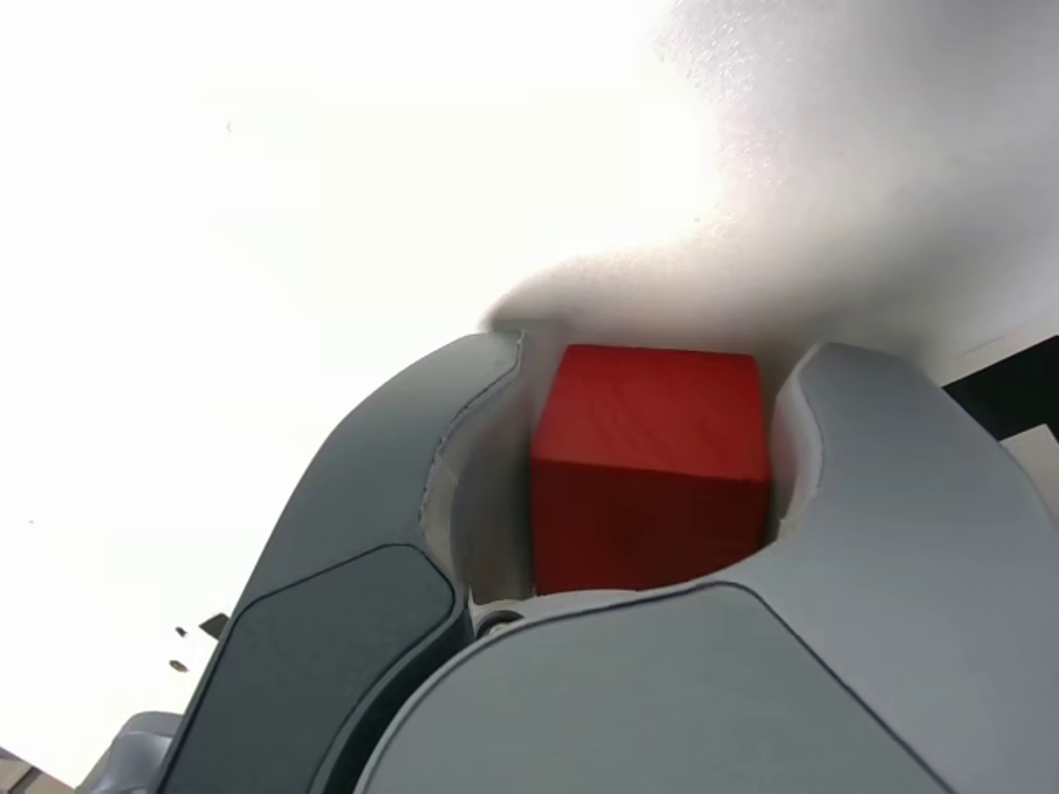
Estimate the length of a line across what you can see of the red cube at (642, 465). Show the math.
Actual size ≈ 3.8 cm
Edge pixels: (531, 471), (767, 459)
Apparent size = √((767 - 531)² + (471 - 459)²) = 236 px
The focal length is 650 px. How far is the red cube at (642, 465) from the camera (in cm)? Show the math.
Distance from the camera = focal length · actual size / apparent size = 650 · 3.8 / 236 = 10.5 cm
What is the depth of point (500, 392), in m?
0.103
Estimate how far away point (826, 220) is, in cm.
11.4
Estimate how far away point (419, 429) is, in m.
0.093
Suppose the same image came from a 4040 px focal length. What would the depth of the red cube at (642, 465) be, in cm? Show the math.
Distance from the camera = focal length · actual size / apparent size = 4040 · 3.8 / 236 = 65.1 cm
